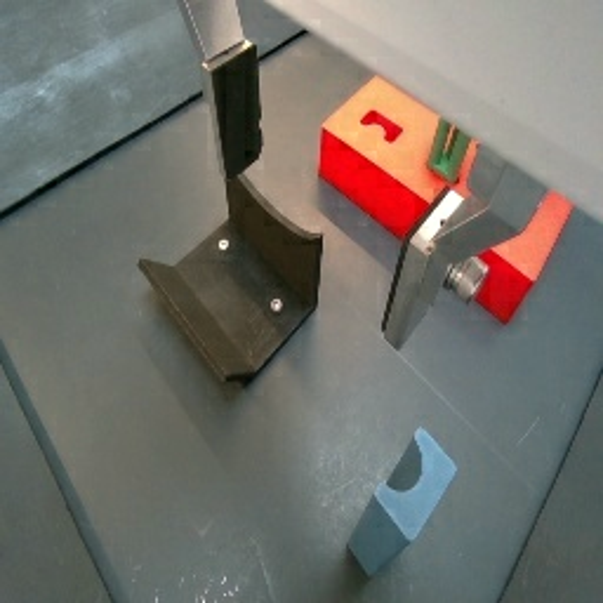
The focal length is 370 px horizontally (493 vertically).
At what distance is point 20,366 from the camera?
313 millimetres

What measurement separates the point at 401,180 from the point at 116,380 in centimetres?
29.0

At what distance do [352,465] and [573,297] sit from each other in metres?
0.258

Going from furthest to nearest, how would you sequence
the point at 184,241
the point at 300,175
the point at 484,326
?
the point at 300,175 → the point at 184,241 → the point at 484,326

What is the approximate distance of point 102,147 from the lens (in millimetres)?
431

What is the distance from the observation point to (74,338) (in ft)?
1.070

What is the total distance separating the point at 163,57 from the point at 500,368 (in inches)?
18.34

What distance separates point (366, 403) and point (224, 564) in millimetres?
139

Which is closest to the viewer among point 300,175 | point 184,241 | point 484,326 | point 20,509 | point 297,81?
point 20,509

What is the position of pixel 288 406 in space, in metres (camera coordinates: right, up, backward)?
(-0.005, -0.064, -0.301)

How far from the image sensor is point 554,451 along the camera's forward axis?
0.289 meters

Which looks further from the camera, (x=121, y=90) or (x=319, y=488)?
(x=121, y=90)

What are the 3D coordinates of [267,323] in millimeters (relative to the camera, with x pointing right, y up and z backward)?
(-24, -15, -327)

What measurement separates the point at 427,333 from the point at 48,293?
1.170ft

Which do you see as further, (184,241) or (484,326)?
(184,241)

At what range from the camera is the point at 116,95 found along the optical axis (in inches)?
17.22

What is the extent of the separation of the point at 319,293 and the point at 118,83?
0.315m

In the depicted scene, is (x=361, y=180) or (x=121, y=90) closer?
(x=361, y=180)

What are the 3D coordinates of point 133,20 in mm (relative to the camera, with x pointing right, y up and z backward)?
(-198, 259, -446)

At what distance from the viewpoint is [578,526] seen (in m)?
0.241

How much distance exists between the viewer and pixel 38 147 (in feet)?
1.317

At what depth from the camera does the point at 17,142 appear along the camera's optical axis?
393 millimetres

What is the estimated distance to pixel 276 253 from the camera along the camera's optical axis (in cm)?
33.9
